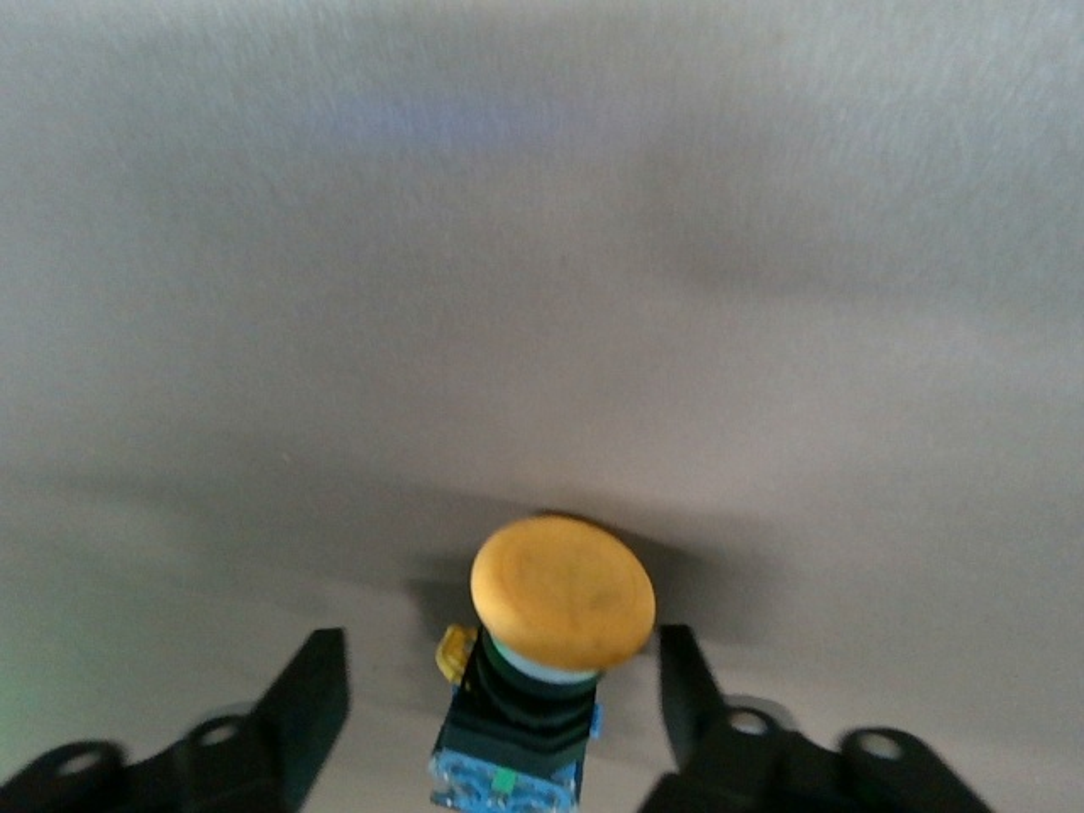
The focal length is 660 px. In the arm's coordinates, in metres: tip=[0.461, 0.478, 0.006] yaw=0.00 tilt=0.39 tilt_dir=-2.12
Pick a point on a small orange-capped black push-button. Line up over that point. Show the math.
Small orange-capped black push-button: pixel (546, 658)
Spot straight below the gripper: (502, 647)
Gap right in the picture ~ 0.016 m
Gap up in the picture ~ 0.023 m
Picture right, in the arm's axes = (cos(yaw), sin(yaw)) = (cos(0.00), sin(0.00)) = (1.000, 0.000)
Picture up, in the arm's axes = (-sin(yaw), cos(yaw)) = (0.000, 1.000)
Move = gap right * picture right + gap up * picture up = 0.016 * (1.000, 0.000) + 0.023 * (0.000, 1.000) = (0.016, 0.023) m
Goal = tip + move = (0.461, 0.478) + (0.016, 0.023) = (0.477, 0.501) m
Length of the move = sqrt(0.016**2 + 0.023**2) = 0.028 m
Lined up to begin with (within 0.02 m)? 0.028 >= 0.02, so no
